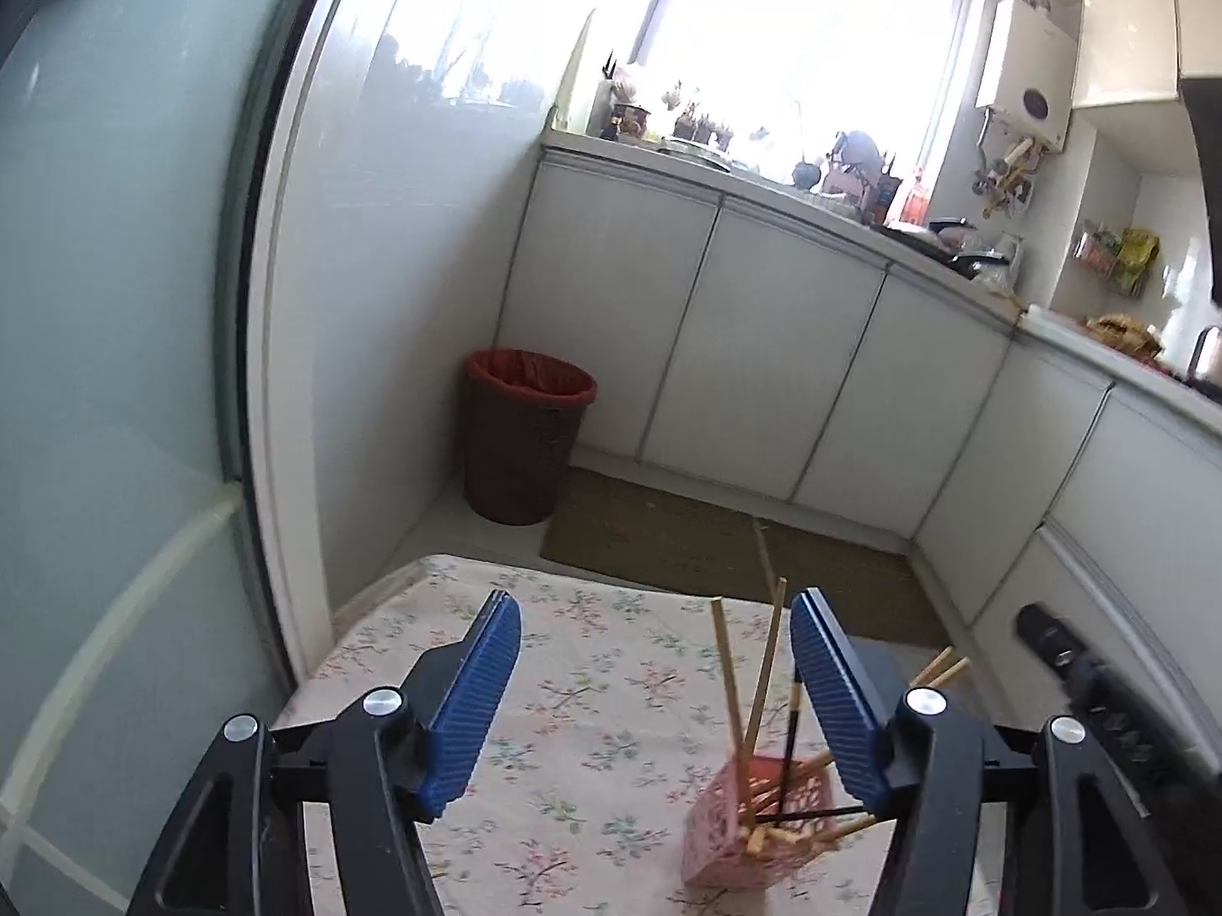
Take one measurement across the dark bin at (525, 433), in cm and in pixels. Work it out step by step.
Physical size ~ 36.6 cm
Edges: (486, 518), (537, 353)
Size in pixels = sqrt((537 - 486)**2 + (518 - 353)**2) = 173 px
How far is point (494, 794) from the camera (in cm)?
31.5
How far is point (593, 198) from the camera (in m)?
0.978
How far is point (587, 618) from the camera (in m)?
0.503
